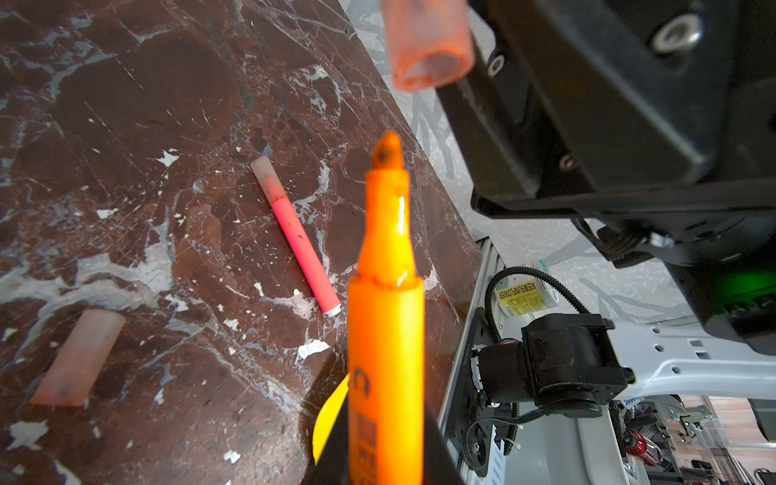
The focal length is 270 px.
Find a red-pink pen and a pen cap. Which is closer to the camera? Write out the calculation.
Red-pink pen: at (270, 184), depth: about 22.0 cm
Pen cap: at (427, 26), depth: about 4.6 cm
Comparison: 4.6 < 22.0
Closer: pen cap
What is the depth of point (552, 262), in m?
0.579
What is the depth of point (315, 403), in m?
0.081
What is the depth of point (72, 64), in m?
0.160
